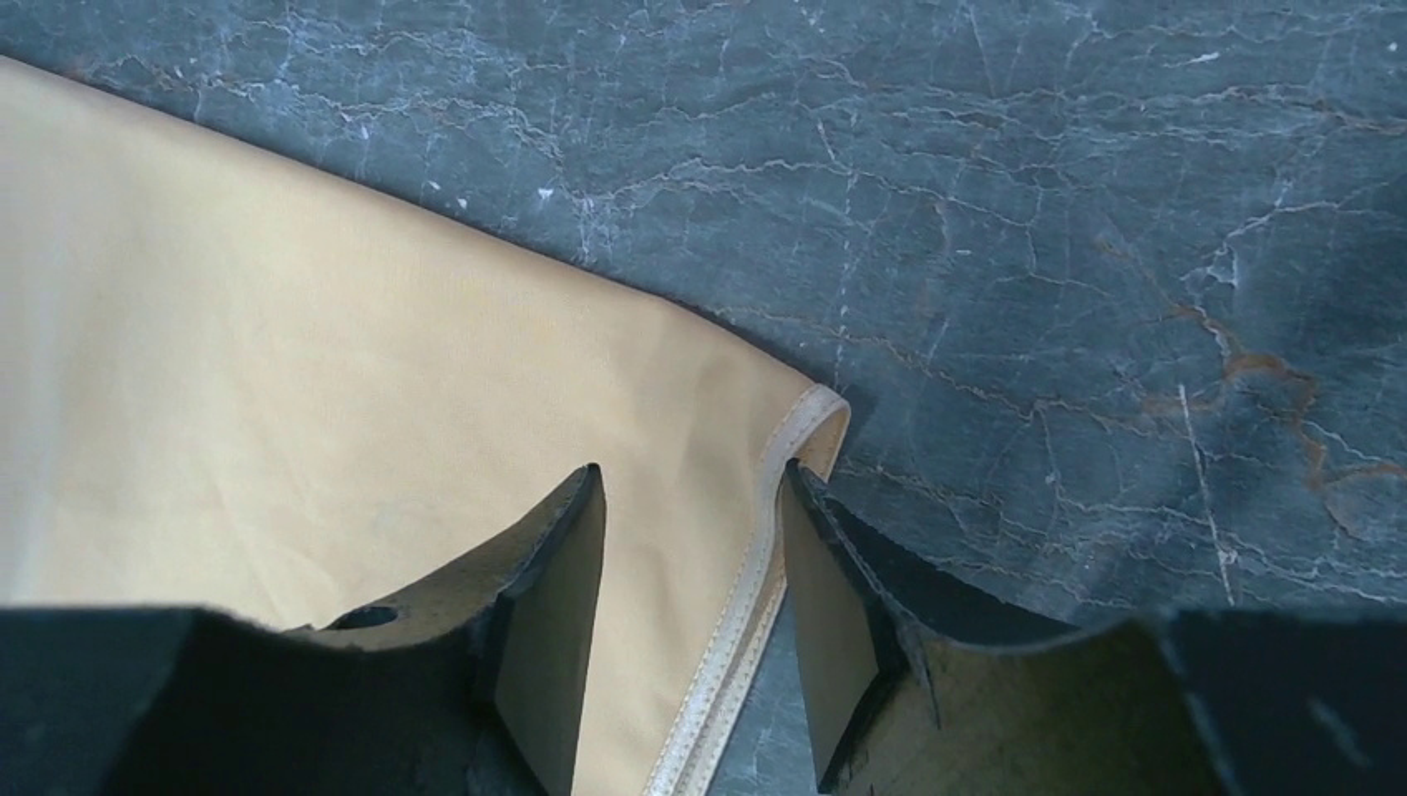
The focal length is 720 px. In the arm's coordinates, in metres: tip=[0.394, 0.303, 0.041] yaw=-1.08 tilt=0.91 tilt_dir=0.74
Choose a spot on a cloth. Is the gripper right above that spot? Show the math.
Cloth: pixel (319, 377)
Where the gripper would land: (730, 466)
Offset right in the image ≈ -0.130 m
Offset up in the image ≈ 0.023 m
Image right, in the arm's axes = (cos(yaw), sin(yaw)) = (cos(-1.08), sin(-1.08)) = (0.471, -0.882)
Image up, in the arm's axes = (-sin(yaw), cos(yaw)) = (0.882, 0.471)
Move = offset right · image right + offset up · image up = -0.130 · (0.471, -0.882) + 0.023 · (0.882, 0.471) = (-0.041, 0.125) m
New position = tip + move = (0.394, 0.303) + (-0.041, 0.125) = (0.353, 0.428) m
Distance to move = √((-0.041)² + 0.125²) = 0.132 m
Lined up (within 0.02 m)? 0.132 ≥ 0.02, so no
